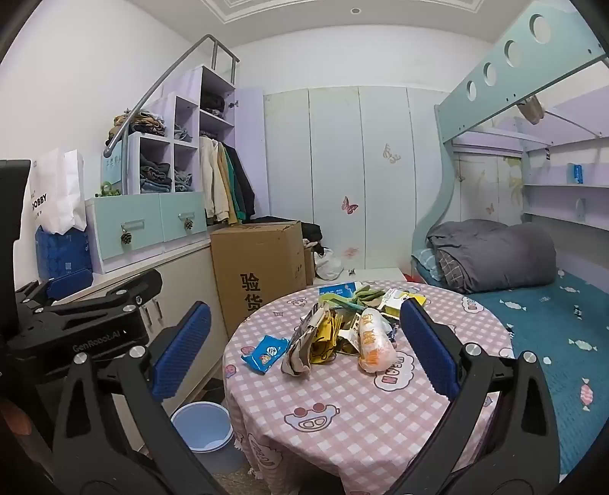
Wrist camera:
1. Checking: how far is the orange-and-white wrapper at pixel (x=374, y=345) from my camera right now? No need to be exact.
31 centimetres
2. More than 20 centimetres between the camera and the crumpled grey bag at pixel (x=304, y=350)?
yes
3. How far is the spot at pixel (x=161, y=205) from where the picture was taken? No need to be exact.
95 centimetres
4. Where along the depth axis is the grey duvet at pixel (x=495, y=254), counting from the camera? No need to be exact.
94 centimetres
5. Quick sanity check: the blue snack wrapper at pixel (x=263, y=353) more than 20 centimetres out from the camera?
yes
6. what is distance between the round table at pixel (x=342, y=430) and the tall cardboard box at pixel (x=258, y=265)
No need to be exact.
99 centimetres
